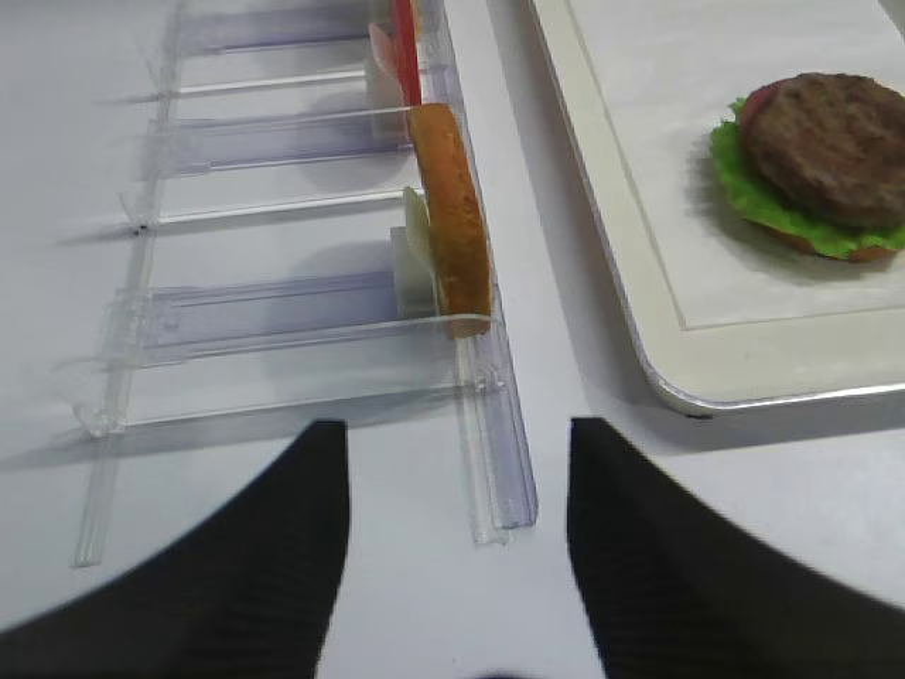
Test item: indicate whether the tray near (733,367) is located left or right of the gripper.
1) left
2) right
2) right
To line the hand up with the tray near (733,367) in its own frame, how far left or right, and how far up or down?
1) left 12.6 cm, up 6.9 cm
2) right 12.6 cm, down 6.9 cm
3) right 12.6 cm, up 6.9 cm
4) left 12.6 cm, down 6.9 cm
2) right 12.6 cm, down 6.9 cm
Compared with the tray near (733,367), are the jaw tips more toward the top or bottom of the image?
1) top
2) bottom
2) bottom
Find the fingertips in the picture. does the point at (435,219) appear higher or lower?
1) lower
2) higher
2) higher
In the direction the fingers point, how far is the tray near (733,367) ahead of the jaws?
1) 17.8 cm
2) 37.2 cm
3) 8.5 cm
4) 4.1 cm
1) 17.8 cm
